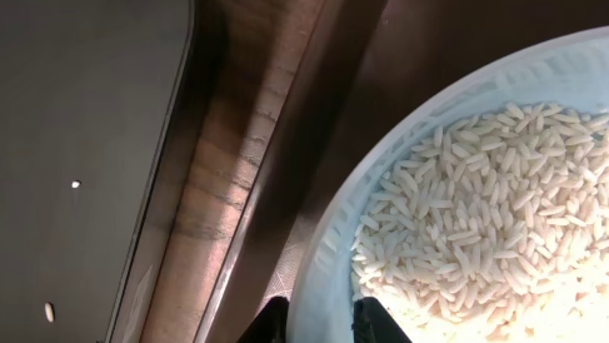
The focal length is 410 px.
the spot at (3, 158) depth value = 5.0 in
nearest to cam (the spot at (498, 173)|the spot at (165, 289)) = The spot at (498, 173)
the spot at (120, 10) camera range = 4.5 in
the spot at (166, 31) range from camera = 4.5 in
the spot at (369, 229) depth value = 4.1 in
